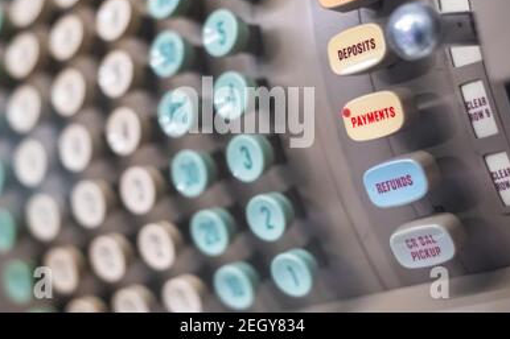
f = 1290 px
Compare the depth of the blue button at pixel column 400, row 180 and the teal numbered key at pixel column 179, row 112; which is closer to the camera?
blue button
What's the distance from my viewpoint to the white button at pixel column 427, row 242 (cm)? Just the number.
32.9
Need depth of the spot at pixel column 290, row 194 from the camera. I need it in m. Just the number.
0.367
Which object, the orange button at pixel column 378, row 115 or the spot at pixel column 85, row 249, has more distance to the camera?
spot at pixel column 85, row 249
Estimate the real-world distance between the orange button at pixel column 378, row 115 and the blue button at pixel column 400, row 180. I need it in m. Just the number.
0.018
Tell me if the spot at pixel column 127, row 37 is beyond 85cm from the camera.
Nope.
